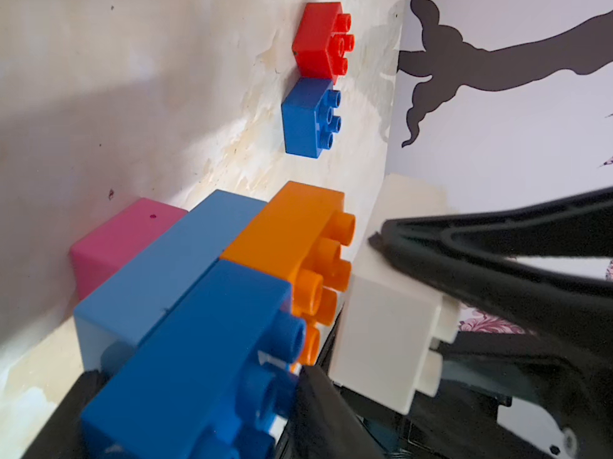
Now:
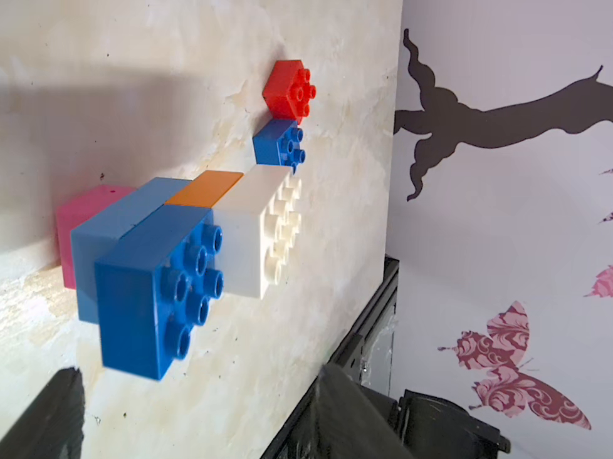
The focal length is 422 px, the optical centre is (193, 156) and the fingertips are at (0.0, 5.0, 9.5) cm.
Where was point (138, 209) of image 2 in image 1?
[173, 272]
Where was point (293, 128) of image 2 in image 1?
[329, 90]
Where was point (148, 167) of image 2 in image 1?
[168, 164]
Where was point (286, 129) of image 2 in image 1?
[322, 92]
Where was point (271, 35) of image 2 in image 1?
out of view
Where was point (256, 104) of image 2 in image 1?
[286, 61]
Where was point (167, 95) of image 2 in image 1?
[192, 62]
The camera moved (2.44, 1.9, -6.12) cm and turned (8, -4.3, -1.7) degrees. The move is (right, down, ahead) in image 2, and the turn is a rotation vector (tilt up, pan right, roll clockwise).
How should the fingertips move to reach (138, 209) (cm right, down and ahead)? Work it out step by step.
In image 1: (173, 272)
Lens distortion: small
Corrected for the turn = (173, 272) rotated by (-8, 4.3, 1.7) degrees = (200, 338)
Disparity in y = 338 - 209 = 129 px
Pixels from centre = 338 - 156 = 182 px
Depth = (focal length * move down - pixels from centre * move ahead) / disparity = (422 * 1.9 - 182 * (-6.12)) / 129 = (801.8 - (-1113.84)) / 129 = 1915.64 / 129 = 14.8 cm
Right of the camera: about -1.9 cm
Down from the camera: about 1.7 cm
Offset = (right, down, depth) - fingertips = (-1.9, 1.7, 14.8) - (0.0, 5.0, 9.5) = (-1.9, -3.3, 5.3) cm
Would closing now pinch that exact spot? no
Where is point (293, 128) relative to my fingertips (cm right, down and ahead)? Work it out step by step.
In image 1: (329, 90)
Lens distortion: small
Corrected for the turn = (329, 90) rotated by (-8, 4.3, 1.7) degrees = (364, 153)
Disparity in x = 364 - 293 = 71 px
Pixels from centre = 364 - 193 = 171 px
Depth = (focal length * move right - pixels from centre * move ahead) / disparity = (422 * 2.44 - 171 * (-6.12)) / 71 = (1029.68 - (-1046.52)) / 71 = 2076.2 / 71 = 29.2 cm
Right of the camera = (x - centre x) * depth / focal length = (293 - 193) * 29.2 / 422 = 6.9 cm
Down from the camera = (y - centre y) * depth / focal length = (128 - 156) * 29.2 / 422 = -1.9 cm
Offset = (right, down, depth) - fingertips = (6.9, -1.9, 29.2) - (0.0, 5.0, 9.5) = (6.9, -6.9, 19.7) cm
Would closing now pinch that exact spot? no
